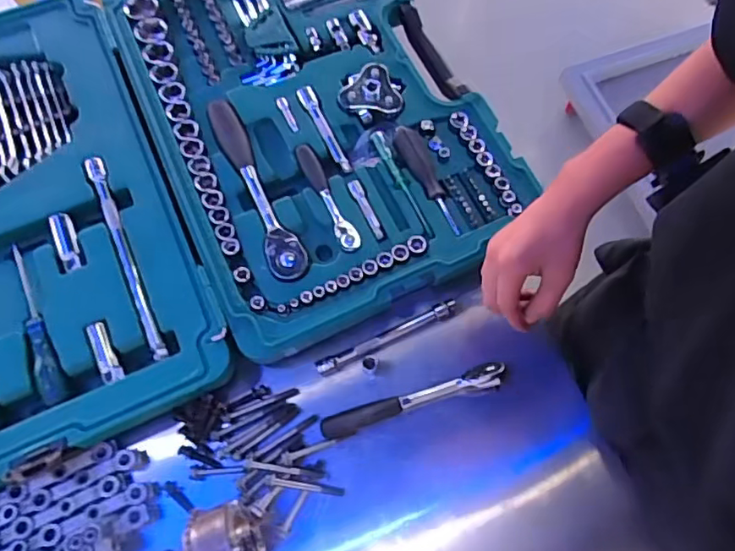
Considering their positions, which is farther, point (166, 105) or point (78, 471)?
point (166, 105)

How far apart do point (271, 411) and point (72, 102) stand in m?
0.441

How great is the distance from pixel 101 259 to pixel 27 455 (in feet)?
0.667

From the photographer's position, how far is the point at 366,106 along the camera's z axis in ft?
2.220

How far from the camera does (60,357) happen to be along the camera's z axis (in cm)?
58.4

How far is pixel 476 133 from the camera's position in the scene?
25.72 inches

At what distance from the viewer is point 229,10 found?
744 mm

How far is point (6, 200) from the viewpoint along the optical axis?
0.654 metres

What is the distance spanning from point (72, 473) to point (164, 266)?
21.6 centimetres

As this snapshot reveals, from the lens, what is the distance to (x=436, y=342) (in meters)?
0.640

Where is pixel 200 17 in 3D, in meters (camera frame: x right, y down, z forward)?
(-0.214, -0.335, 0.750)

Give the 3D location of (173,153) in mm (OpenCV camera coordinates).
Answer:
(-219, -140, 664)

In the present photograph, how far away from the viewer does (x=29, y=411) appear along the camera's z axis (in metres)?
0.580

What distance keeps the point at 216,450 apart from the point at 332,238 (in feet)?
0.810

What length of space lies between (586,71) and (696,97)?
1.102m

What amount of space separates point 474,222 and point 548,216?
16.9 cm

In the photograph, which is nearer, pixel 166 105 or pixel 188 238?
pixel 188 238

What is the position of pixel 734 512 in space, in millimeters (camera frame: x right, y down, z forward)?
(215, 139, 313)

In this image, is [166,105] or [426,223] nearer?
[426,223]

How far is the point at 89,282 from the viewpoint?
24.21 inches

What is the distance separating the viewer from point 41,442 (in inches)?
21.66
